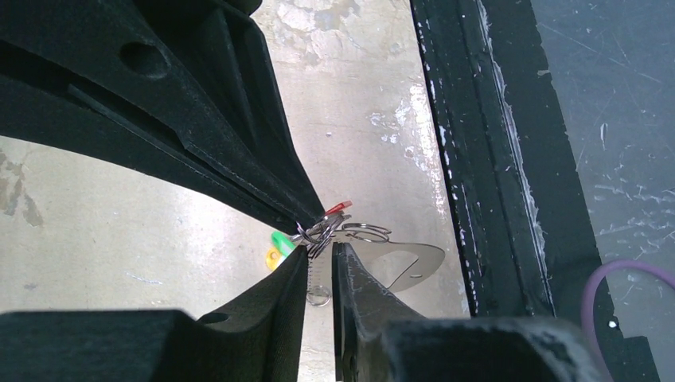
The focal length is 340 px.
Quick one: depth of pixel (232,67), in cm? 11.0 cm.
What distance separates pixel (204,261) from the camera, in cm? It's about 29.4 cm away.
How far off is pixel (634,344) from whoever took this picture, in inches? Around 10.4 in.
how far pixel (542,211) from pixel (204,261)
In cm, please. Straight line: 29.3 cm.
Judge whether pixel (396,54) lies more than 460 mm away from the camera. No.
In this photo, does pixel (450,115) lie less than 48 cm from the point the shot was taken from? Yes.
